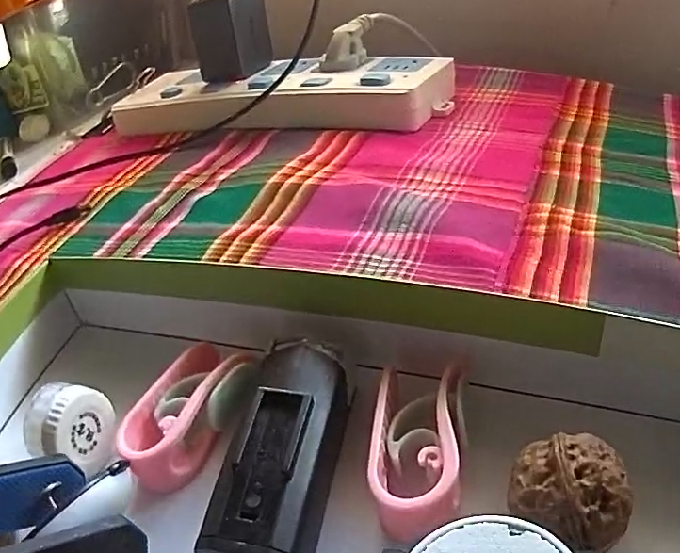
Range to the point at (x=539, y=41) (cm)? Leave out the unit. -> 44
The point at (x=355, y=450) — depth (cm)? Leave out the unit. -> 15
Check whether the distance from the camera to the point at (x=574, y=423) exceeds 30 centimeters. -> No.
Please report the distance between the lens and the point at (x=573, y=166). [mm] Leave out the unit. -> 274
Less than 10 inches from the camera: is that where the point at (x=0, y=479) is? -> Yes.
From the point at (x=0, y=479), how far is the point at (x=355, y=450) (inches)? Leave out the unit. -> 4
